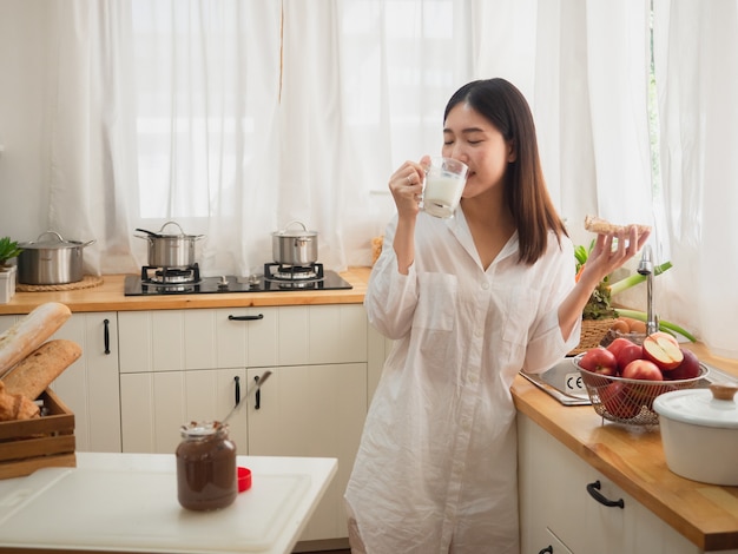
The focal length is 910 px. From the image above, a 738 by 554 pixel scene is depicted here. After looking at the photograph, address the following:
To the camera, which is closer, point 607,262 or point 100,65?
point 607,262

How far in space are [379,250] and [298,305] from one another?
0.63 m

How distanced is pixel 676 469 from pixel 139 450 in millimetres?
1988

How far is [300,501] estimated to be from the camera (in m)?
1.50

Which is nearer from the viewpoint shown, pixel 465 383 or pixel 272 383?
pixel 465 383

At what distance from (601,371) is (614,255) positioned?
30 centimetres

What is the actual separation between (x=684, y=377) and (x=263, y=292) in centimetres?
168

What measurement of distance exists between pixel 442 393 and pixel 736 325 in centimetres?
84

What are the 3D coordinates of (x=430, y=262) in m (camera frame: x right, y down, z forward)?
(0.15, -0.03, 2.14)

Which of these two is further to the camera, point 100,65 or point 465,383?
point 100,65

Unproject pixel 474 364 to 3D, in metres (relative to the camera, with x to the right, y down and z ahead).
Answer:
(0.25, 0.21, 2.13)

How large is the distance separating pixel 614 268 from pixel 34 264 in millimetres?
2124

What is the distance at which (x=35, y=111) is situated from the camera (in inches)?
137

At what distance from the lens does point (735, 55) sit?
7.54 feet

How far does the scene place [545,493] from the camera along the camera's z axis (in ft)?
6.79

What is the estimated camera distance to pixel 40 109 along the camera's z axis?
348 centimetres

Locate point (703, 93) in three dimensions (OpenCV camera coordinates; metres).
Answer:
(0.88, -0.48, 2.38)

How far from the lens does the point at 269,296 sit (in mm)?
3121

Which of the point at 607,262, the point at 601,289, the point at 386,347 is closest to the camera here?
the point at 607,262

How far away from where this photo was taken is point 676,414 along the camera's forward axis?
1554 mm

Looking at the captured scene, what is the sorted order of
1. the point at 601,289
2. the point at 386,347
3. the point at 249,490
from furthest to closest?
the point at 386,347
the point at 601,289
the point at 249,490

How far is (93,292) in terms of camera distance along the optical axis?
3188 millimetres

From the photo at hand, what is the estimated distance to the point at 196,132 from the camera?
357cm
